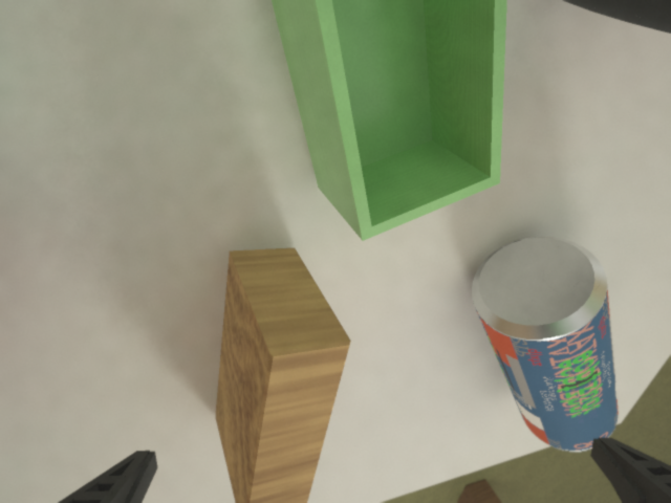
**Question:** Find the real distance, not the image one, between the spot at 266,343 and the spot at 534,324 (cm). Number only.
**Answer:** 11.2

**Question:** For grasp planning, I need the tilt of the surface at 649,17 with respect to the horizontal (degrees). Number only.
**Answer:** 88

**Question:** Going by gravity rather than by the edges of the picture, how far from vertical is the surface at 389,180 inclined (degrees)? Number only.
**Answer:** 0

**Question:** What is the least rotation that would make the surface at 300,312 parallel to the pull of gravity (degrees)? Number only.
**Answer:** 0

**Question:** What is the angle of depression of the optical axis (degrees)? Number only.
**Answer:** 49

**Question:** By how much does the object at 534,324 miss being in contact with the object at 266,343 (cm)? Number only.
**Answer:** 8.0

